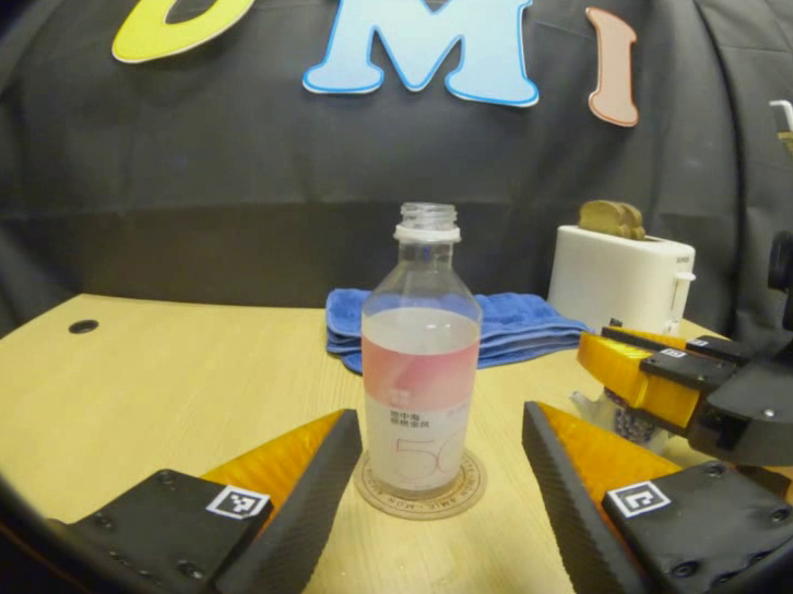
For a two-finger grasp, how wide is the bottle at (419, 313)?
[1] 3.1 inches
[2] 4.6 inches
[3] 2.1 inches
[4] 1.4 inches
3
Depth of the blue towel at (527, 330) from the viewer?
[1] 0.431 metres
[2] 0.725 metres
1
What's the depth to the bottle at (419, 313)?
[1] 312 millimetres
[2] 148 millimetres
2
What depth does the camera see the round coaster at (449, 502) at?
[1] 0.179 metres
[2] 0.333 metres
1
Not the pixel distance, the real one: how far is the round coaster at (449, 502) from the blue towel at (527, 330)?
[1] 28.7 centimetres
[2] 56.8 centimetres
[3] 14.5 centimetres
1
